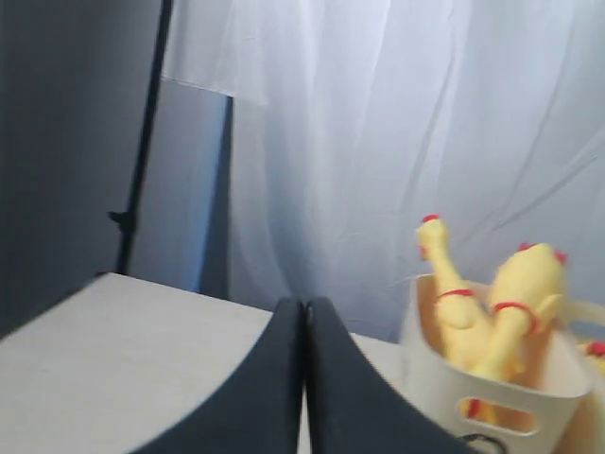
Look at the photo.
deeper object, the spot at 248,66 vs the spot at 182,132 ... spot at 182,132
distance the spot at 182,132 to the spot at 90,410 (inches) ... 27.3
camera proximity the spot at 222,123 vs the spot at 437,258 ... spot at 437,258
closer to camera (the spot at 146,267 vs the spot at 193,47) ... spot at 193,47
